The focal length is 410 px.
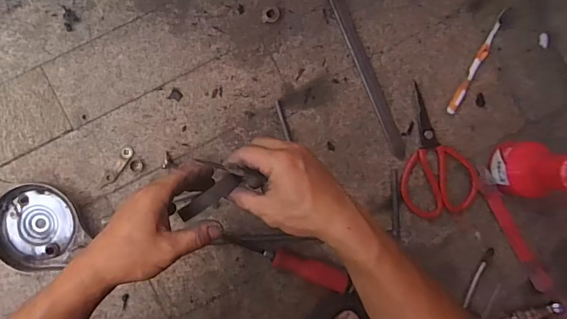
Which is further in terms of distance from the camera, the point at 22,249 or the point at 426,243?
the point at 426,243

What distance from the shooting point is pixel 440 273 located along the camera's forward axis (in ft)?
2.107

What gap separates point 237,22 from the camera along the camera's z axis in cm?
56.5

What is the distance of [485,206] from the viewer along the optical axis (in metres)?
0.639

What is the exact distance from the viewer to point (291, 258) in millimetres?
582

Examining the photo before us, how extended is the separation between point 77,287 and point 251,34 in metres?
0.394

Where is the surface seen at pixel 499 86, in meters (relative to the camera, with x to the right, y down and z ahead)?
(0.305, -0.108, 0.635)

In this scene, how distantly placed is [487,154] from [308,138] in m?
0.263

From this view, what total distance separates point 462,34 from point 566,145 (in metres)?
0.223

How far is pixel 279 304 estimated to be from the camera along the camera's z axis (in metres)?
0.599

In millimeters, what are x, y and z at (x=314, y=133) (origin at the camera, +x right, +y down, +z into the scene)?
(41, -40, 598)

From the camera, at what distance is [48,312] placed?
1.028 feet

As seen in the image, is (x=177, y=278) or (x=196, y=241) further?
(x=177, y=278)

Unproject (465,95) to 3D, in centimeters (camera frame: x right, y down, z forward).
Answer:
(25.7, -9.5, 62.8)

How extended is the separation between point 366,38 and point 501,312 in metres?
0.435

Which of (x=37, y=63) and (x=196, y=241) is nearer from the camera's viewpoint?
(x=196, y=241)

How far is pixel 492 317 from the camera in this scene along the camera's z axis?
2.162 ft

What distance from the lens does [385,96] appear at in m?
0.613

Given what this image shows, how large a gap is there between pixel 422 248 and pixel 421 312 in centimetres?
28.4

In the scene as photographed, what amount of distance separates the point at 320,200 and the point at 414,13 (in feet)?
1.236

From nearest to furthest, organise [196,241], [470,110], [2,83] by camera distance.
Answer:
[196,241] → [2,83] → [470,110]

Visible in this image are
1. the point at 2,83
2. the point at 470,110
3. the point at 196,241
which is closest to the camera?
the point at 196,241

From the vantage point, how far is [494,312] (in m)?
0.658
